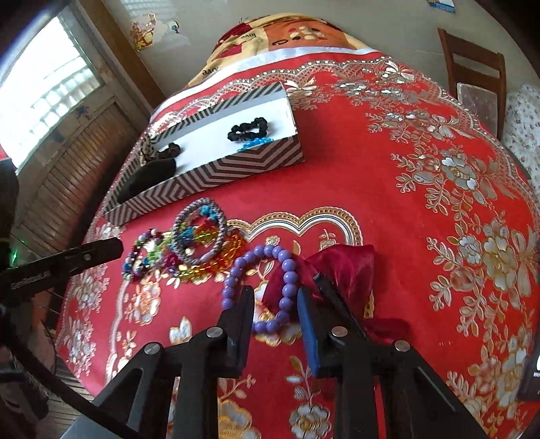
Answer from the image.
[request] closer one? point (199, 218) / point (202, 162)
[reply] point (199, 218)
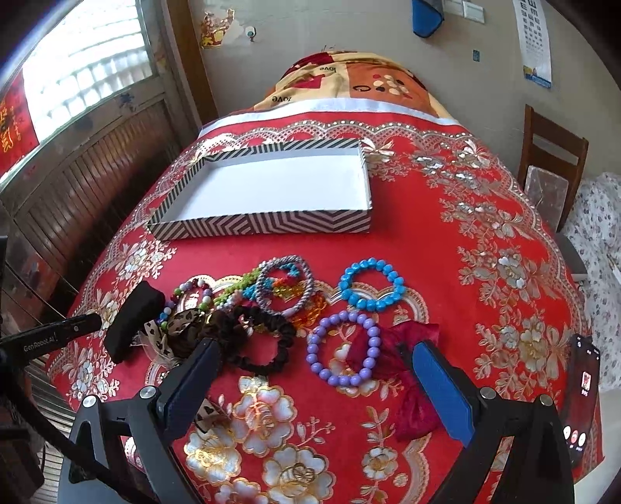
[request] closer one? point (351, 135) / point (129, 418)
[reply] point (129, 418)
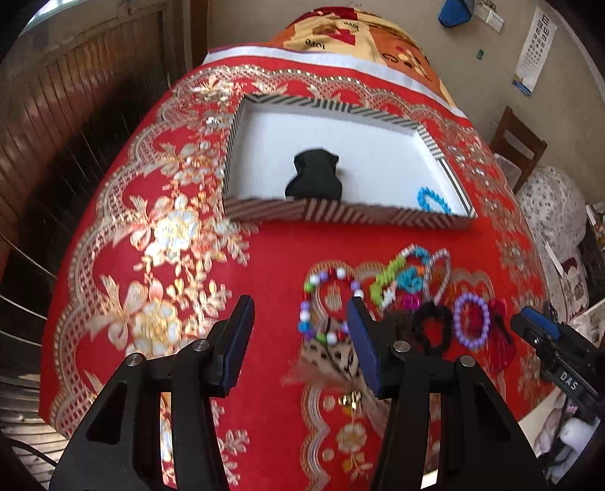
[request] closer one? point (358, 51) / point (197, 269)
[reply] point (197, 269)
